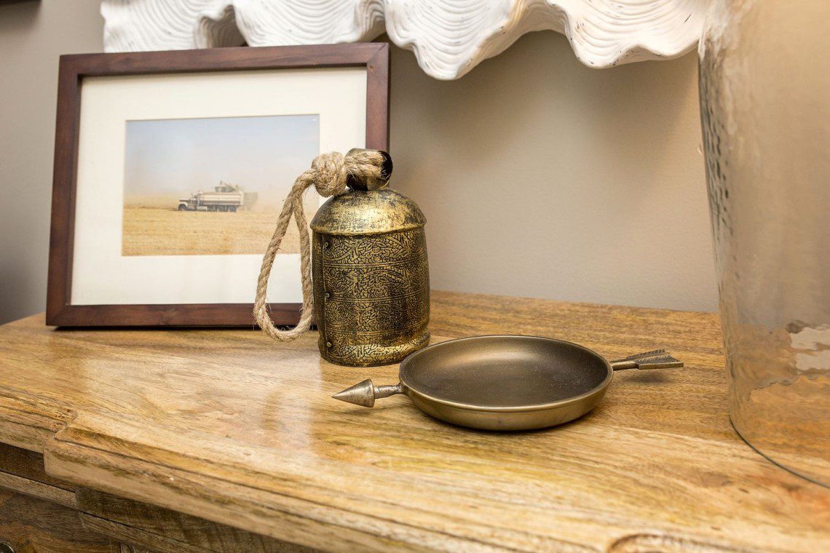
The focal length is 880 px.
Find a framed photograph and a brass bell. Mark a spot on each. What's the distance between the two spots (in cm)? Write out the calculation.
Framed photograph: pixel (196, 174), depth: about 87.4 cm
Brass bell: pixel (369, 273), depth: about 73.0 cm
Difference across the image: about 20.5 cm
Depth difference = 87.4 - 73.0 = 14.4 cm
Total distance = sqrt(difference across the image^2 + depth difference^2) = sqrt(20.5^2 + 14.4^2) = 25.1 cm
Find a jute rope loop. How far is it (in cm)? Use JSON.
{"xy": [325, 185], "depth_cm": 74.3}
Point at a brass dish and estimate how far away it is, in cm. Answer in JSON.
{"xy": [506, 380], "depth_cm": 68.6}
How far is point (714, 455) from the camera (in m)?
0.58
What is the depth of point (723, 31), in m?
0.58
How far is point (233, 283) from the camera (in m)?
0.86
